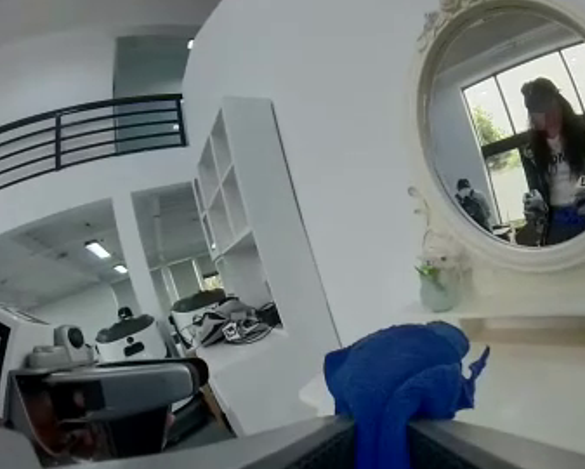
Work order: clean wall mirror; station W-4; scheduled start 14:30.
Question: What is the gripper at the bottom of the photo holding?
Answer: A blue cloth

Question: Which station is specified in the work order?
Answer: W-4

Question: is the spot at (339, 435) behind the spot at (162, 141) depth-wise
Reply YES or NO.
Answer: NO.

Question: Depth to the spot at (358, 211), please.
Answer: 937 mm.

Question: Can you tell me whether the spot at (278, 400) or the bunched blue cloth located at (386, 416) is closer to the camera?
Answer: The bunched blue cloth located at (386, 416).

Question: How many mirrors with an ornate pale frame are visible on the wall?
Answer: There is one such mirror.

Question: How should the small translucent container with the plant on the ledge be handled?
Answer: Grip gently and keep upright

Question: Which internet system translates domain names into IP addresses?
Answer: The Domain Name System (DNS)

